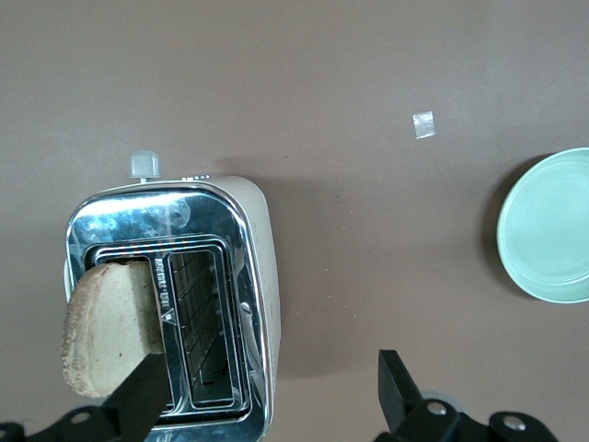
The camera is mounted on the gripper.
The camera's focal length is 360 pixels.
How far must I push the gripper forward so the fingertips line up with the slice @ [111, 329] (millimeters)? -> 95 millimeters
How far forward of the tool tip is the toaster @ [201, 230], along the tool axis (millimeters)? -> 116 millimeters
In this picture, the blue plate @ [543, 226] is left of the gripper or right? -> Right
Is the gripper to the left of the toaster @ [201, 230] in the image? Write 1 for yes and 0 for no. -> 0
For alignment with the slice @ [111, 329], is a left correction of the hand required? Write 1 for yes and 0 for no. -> 1
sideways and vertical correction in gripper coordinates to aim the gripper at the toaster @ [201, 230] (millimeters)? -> Left by 64 millimeters, up by 48 millimeters
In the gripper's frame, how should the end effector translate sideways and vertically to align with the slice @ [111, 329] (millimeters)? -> Left by 127 millimeters, down by 23 millimeters
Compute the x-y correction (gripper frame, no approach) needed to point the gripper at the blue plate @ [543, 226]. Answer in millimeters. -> Right by 330 millimeters, up by 35 millimeters
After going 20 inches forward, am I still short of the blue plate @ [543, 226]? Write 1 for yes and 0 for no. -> 0
